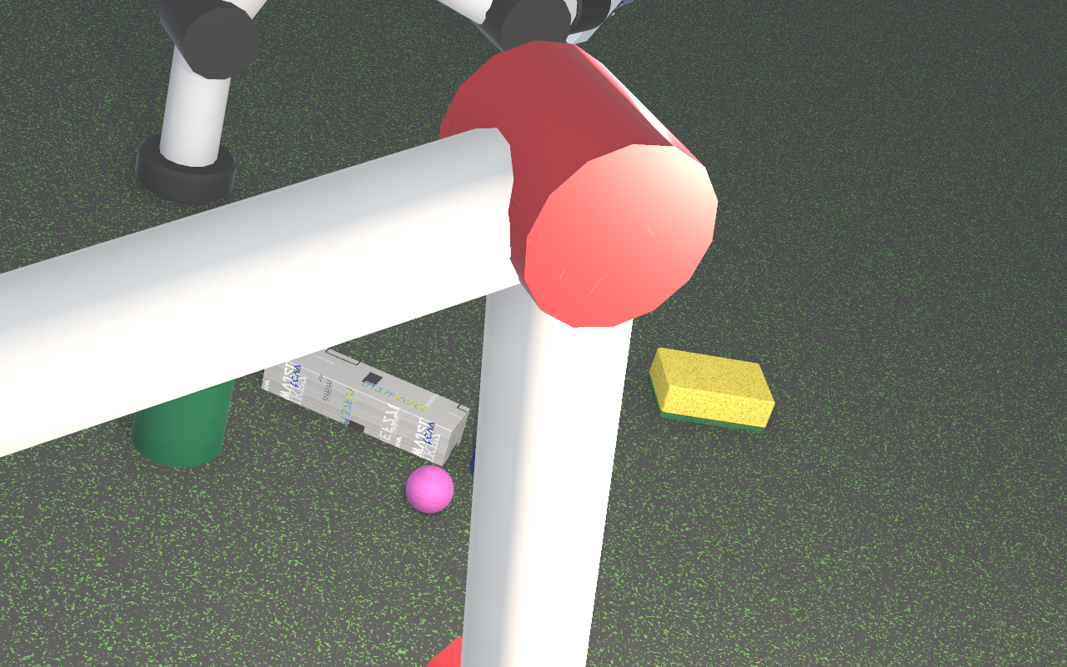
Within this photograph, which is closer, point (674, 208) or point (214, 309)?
point (214, 309)

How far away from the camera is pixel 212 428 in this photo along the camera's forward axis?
1281mm

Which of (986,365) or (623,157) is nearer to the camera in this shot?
(623,157)

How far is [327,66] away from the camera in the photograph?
204.8cm

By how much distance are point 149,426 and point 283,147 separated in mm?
619

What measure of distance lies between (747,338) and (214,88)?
0.62m

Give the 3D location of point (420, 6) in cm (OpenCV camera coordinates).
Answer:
(-16.6, -48.0, 232.1)

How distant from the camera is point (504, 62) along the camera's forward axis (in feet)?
2.21

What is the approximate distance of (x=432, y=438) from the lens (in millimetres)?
1368

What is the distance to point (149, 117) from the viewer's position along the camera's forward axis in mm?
1796

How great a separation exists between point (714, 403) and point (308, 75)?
2.533 ft

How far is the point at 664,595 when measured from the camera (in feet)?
4.29

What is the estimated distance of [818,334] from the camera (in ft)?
5.80

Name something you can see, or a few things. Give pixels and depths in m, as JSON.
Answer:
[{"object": "box", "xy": [371, 403], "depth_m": 1.373}, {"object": "sponge", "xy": [710, 390], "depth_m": 1.529}]

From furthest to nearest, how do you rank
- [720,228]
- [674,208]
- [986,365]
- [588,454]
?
[720,228], [986,365], [588,454], [674,208]

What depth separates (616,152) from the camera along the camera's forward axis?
2.008 feet

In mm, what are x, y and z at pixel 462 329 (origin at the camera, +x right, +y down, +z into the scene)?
(-71, -4, 1580)

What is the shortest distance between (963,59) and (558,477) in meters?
2.26
